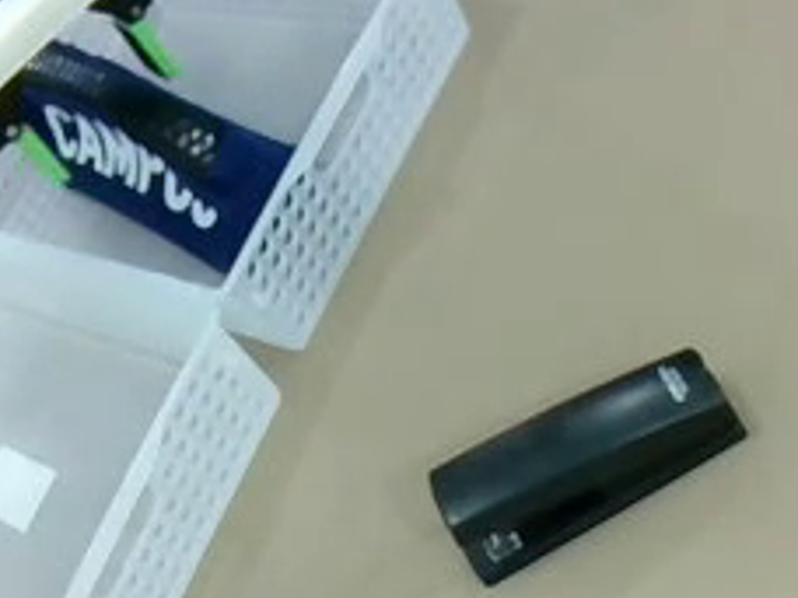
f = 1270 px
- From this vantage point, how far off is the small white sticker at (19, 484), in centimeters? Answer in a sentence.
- The distance from the camera to the small white sticker at (19, 484) is 64.6 cm.
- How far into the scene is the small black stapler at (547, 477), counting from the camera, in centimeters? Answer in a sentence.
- The range from the camera to the small black stapler at (547, 477) is 45.7 cm.
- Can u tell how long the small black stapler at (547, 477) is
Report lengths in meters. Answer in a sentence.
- End to end, the small black stapler at (547, 477) spans about 0.111 m.
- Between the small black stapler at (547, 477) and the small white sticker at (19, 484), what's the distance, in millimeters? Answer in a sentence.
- Taking depth into account, the small black stapler at (547, 477) and the small white sticker at (19, 484) are 314 mm apart.
